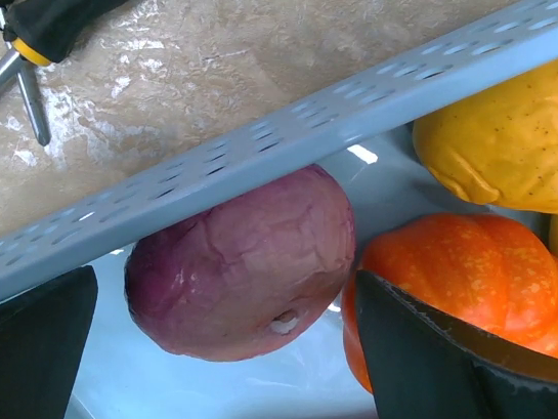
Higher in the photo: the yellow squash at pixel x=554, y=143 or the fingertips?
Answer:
The yellow squash at pixel x=554, y=143.
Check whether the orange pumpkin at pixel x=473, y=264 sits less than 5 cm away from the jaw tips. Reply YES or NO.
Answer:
NO.
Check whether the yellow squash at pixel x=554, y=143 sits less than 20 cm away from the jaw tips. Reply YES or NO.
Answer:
YES.
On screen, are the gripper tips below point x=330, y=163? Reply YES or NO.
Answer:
YES.
